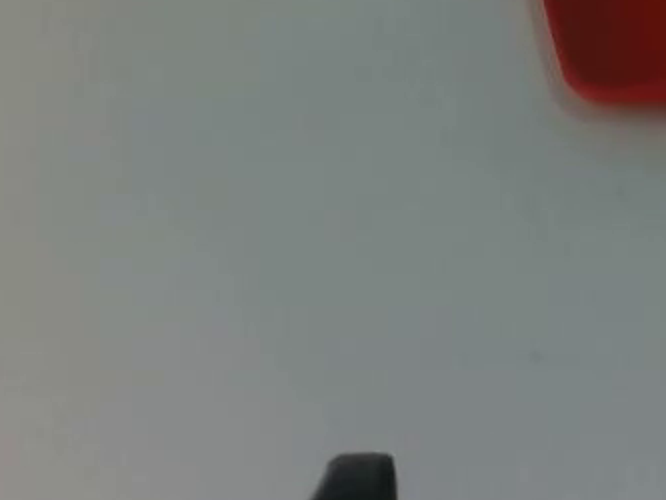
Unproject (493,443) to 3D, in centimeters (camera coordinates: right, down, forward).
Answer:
(5.9, 7.1, 44.9)

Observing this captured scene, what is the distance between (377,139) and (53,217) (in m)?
0.147

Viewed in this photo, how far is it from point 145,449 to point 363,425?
83 millimetres

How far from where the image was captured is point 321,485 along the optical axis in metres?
0.447

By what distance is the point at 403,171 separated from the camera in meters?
0.536

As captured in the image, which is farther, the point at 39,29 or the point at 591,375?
the point at 39,29

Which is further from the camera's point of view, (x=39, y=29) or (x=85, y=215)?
(x=39, y=29)

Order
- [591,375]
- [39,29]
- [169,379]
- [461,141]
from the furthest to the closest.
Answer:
[39,29] > [461,141] > [169,379] > [591,375]

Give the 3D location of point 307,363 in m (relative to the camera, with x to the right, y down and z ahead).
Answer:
(-0.010, 0.044, 0.485)

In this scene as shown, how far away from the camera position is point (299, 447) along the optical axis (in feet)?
1.521

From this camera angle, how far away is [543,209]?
1.669 feet

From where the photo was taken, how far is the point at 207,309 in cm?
51.0

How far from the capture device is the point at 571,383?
45.8cm

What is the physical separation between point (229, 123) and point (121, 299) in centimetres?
10.2

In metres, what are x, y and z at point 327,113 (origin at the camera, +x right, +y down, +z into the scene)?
(-0.003, -0.063, 0.565)

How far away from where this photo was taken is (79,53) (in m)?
0.621

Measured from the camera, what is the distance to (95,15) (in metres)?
0.636

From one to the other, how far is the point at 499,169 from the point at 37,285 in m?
0.203

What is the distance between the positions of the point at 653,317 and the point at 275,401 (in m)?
0.149

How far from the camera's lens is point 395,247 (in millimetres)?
511

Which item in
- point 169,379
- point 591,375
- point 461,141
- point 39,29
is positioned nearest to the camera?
point 591,375

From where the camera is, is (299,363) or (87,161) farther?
(87,161)

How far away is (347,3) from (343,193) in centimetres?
12.4
